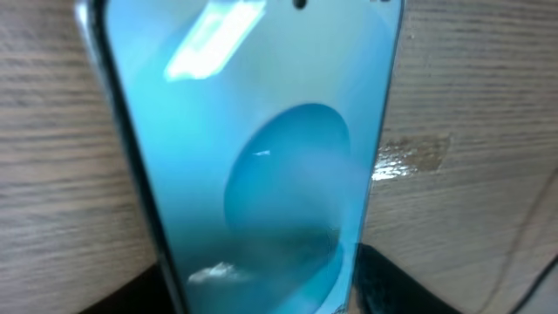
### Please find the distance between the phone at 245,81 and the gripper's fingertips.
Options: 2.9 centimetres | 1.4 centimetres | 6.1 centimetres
6.1 centimetres

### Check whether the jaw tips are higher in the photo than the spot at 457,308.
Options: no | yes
yes

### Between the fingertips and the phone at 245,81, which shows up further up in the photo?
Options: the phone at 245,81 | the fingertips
the phone at 245,81

